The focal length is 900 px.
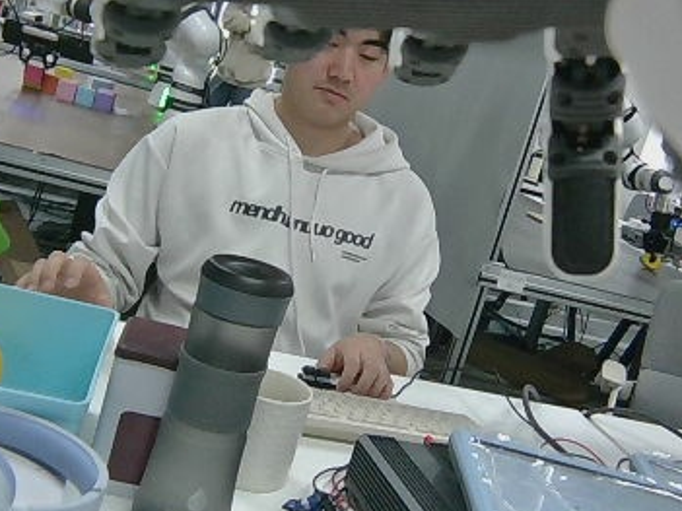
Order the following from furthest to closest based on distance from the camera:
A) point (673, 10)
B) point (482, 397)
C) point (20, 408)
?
point (482, 397), point (20, 408), point (673, 10)

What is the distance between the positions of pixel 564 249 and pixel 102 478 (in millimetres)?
485

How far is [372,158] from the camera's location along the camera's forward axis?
1.360m

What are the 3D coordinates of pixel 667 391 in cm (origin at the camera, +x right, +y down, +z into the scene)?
(82.7, 34.4, 227.5)

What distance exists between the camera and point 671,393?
2271 mm

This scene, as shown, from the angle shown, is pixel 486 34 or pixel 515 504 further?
pixel 515 504

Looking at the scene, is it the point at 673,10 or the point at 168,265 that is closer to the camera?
the point at 673,10

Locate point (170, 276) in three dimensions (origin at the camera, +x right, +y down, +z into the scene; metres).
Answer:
(-0.252, 0.031, 1.325)

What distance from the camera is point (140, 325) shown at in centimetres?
80.8

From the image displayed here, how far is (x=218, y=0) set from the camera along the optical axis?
0.315 ft

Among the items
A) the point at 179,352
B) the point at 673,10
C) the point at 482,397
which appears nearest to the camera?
the point at 673,10

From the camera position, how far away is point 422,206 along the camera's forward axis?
1.406 metres

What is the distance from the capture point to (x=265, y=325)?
704 mm

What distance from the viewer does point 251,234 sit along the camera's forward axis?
1.314 meters

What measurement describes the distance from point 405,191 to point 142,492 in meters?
0.760

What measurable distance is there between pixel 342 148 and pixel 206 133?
0.206 metres

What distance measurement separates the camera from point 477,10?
0.308 ft

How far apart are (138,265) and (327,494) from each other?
59.7cm

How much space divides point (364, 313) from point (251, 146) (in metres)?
0.306

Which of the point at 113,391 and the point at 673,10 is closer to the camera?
the point at 673,10

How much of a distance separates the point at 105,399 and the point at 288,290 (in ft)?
0.627

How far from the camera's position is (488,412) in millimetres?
1237

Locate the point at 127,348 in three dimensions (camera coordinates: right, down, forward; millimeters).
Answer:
(-179, 78, 755)
